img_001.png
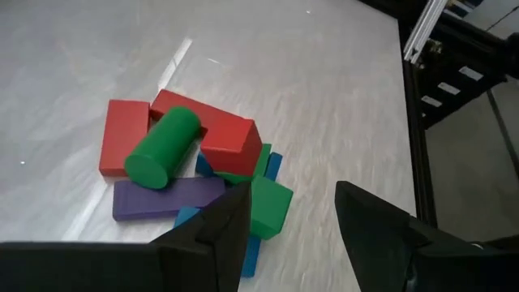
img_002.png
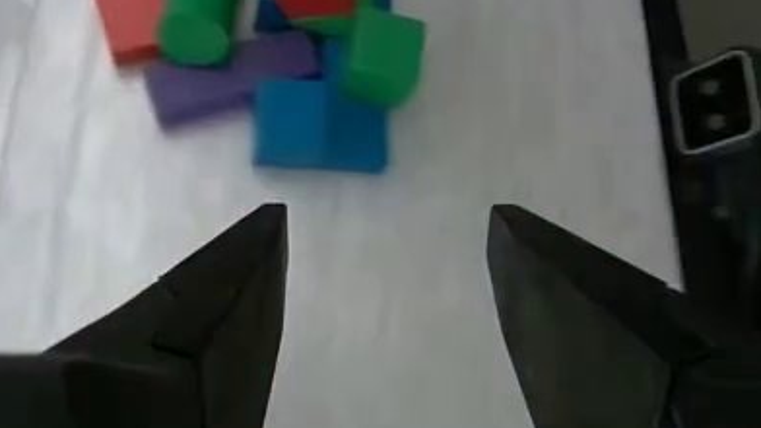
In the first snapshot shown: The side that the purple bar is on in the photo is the left.
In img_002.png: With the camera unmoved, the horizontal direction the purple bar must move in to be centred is right.
